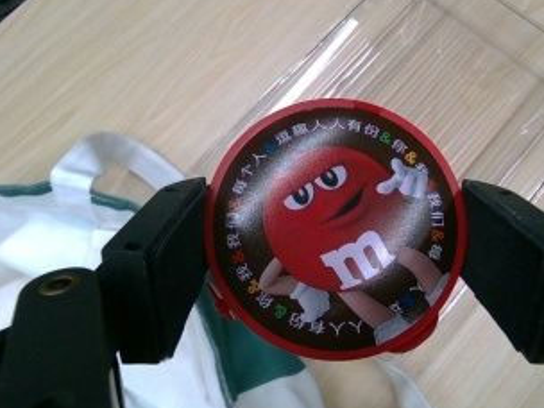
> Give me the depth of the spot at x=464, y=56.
approximately 30.8 centimetres
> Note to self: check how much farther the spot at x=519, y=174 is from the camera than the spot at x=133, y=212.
approximately 4.6 centimetres
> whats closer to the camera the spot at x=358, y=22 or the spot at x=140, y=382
the spot at x=140, y=382
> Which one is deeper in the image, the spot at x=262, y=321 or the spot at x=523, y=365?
the spot at x=523, y=365
